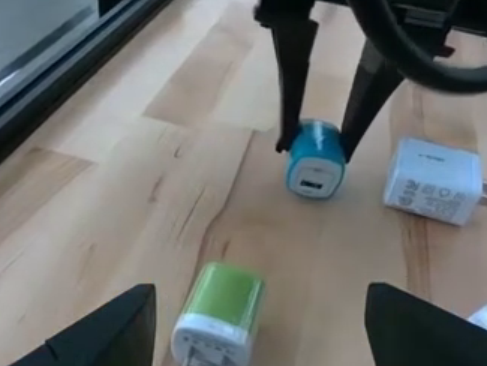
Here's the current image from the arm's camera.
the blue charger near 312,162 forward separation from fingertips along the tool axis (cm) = 14.9
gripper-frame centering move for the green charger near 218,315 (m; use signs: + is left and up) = (0.012, -0.038)
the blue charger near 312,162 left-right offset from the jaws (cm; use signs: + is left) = -3.6
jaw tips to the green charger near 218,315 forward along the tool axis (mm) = 55
